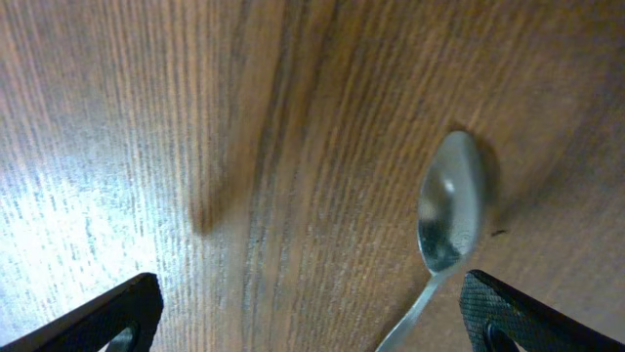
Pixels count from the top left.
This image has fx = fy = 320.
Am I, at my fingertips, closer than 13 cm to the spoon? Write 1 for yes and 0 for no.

1

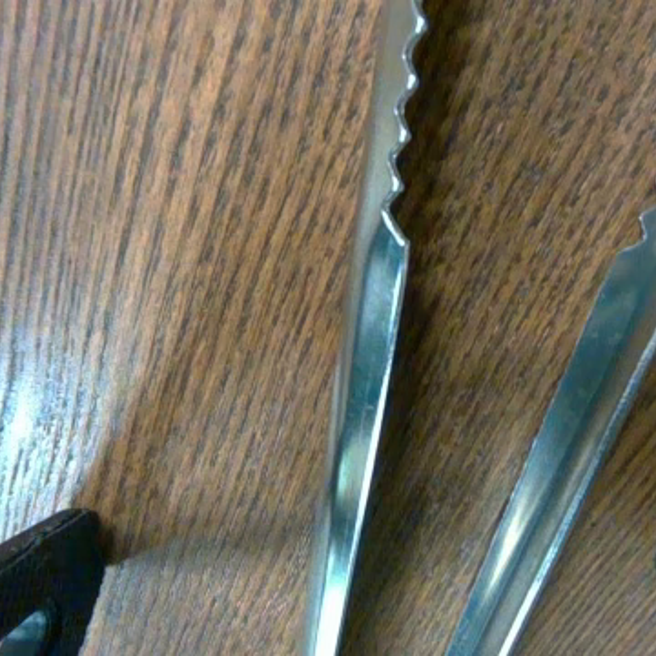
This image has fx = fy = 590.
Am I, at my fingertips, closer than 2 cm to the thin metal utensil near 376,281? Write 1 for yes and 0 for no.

0

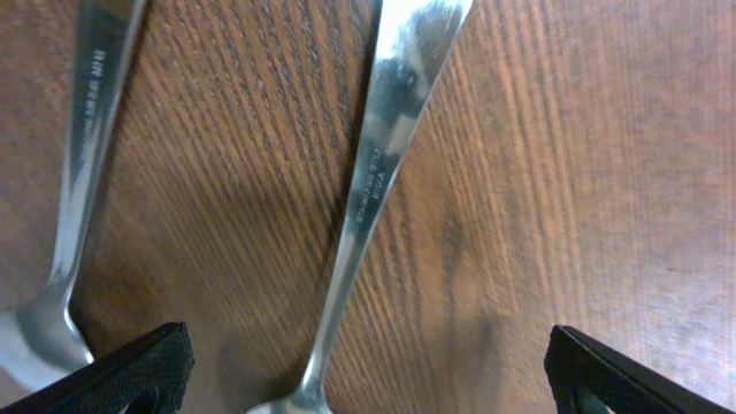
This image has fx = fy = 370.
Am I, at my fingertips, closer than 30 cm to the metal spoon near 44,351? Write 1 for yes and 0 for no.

1

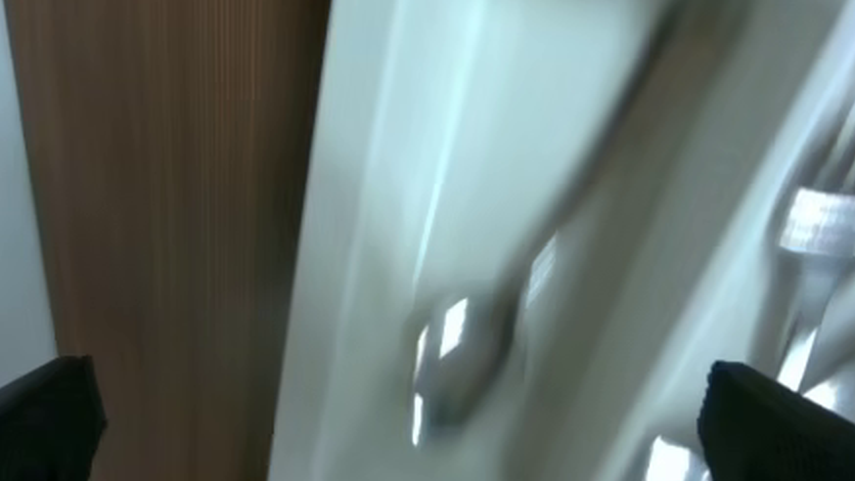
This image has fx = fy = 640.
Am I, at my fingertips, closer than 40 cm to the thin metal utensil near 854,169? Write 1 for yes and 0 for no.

1

